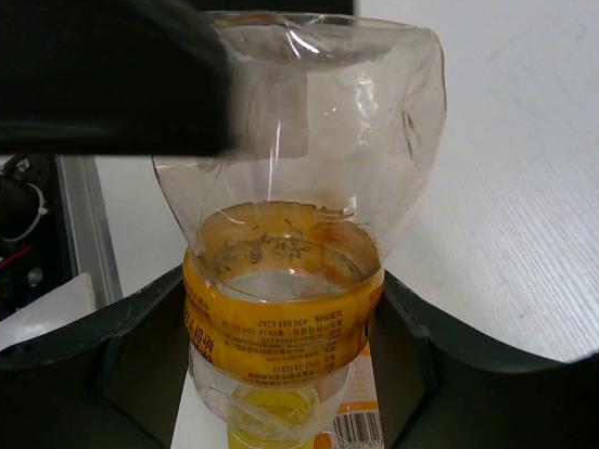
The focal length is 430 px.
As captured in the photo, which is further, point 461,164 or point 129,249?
point 129,249

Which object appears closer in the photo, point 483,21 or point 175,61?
point 175,61

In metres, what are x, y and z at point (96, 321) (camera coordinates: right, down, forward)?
(-0.045, 0.021, 0.092)

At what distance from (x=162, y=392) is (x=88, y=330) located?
3.2 cm

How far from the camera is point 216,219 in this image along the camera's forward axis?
11.8 cm

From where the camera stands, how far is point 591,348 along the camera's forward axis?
0.25 meters

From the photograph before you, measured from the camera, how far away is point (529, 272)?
280 mm

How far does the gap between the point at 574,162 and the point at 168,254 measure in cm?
33.8

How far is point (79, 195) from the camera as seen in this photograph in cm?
46.9

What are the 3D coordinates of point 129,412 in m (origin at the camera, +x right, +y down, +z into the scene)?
(-0.036, 0.040, 0.089)

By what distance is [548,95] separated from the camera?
0.32m

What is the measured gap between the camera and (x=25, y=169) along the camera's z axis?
1.671 feet

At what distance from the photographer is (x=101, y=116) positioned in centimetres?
6.4

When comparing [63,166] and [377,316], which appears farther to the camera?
[63,166]

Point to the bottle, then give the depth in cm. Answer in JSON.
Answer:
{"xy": [284, 289], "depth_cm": 10.9}

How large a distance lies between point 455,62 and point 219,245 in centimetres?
31.5

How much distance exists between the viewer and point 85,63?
6.3 cm

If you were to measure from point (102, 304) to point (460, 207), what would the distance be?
335 mm
